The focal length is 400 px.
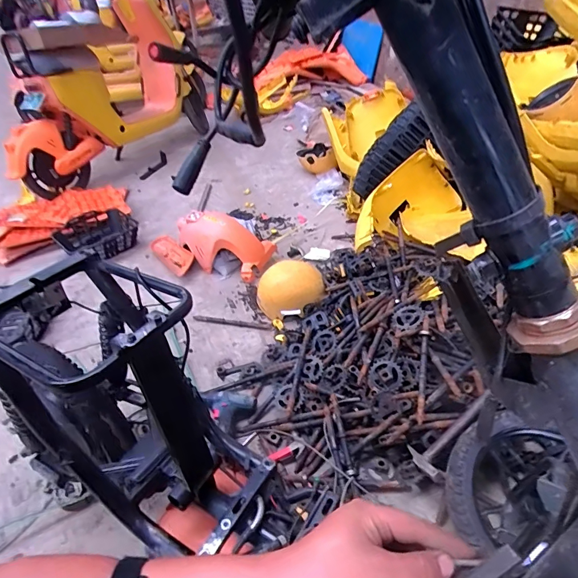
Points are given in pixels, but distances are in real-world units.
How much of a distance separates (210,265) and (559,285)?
149.0 centimetres

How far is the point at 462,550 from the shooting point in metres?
0.30

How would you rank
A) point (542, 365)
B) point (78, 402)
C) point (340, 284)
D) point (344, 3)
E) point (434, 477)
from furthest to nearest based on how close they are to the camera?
point (340, 284) > point (434, 477) > point (78, 402) > point (542, 365) > point (344, 3)

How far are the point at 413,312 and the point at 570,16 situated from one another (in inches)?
39.73

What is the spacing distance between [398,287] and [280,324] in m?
0.39

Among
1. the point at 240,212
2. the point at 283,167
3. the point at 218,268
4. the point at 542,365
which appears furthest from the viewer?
the point at 283,167

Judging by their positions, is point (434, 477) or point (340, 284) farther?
point (340, 284)

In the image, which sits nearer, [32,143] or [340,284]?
[340,284]

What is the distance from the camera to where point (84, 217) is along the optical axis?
1.81 metres

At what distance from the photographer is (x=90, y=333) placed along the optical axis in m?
1.43

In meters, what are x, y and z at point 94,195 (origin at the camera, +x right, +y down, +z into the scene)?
(-0.956, -0.460, 1.980)

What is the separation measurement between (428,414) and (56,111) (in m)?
2.17

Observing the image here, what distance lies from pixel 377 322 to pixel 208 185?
1.59m

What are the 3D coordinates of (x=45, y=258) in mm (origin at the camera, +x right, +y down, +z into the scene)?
(-1022, -128, 1695)

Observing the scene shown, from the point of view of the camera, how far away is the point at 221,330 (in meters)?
1.36

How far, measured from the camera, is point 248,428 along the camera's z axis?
1047mm

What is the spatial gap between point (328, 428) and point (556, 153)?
1.03 metres

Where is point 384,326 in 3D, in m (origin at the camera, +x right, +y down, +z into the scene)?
(0.257, 0.102, 1.087)

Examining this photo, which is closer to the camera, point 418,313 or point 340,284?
point 418,313

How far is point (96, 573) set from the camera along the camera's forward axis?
29.6 cm

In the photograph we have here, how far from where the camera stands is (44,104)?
77.73 inches

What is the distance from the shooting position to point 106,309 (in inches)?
28.27

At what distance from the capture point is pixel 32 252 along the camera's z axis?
69.29 inches
